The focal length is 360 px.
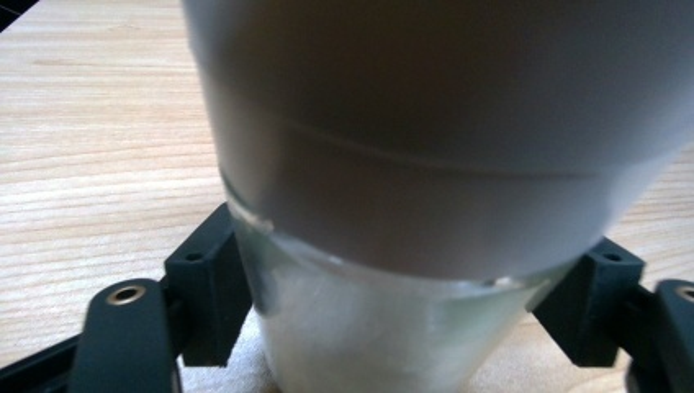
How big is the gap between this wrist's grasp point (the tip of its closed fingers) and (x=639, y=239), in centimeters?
16.1

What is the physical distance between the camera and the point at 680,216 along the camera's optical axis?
199 mm

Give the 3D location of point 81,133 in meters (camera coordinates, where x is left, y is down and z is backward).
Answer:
(0.157, -0.037, -0.207)

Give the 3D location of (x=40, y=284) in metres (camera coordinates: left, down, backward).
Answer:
(0.124, 0.035, -0.142)

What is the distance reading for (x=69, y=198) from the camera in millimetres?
173

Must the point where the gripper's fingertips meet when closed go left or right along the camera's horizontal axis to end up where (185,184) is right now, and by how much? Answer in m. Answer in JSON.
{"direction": "left", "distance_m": 0.095}

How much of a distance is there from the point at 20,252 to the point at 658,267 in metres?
0.293

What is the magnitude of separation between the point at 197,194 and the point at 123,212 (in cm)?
3.4

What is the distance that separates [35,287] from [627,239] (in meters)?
0.275

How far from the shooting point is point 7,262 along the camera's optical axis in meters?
0.146

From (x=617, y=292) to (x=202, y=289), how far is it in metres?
0.087

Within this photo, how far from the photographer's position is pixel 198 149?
0.678 ft

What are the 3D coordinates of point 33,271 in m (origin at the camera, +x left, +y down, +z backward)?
(0.129, 0.031, -0.145)

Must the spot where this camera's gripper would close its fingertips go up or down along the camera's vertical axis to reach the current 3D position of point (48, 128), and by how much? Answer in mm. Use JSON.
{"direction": "up", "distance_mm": 48}

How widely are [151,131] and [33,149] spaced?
5.9 centimetres

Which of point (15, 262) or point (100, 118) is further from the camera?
point (100, 118)

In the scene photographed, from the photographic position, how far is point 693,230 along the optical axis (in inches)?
7.66

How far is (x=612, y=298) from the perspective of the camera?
0.246 feet

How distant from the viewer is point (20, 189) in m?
0.174

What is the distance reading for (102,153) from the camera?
0.648 ft

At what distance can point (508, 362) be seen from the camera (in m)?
0.137

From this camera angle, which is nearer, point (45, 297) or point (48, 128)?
point (45, 297)

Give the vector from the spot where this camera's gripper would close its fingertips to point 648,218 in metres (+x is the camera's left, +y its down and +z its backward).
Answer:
(-0.158, 0.005, -0.083)

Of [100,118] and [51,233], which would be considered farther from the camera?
[100,118]
